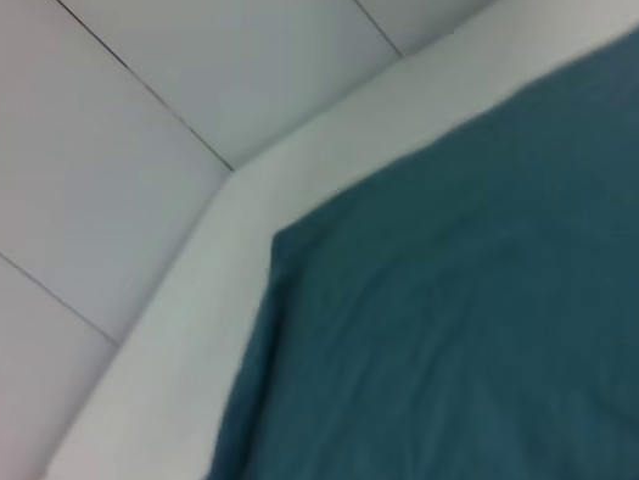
Question: what is distance of point [52, 29] to the camera
Give it in inches.
Answer: 43.6

Question: what is distance of point [216, 173] to the camera
Give it in inches.
Answer: 49.3

Question: what is distance of point [521, 322] to the camera
Give it in inches.
Answer: 17.4

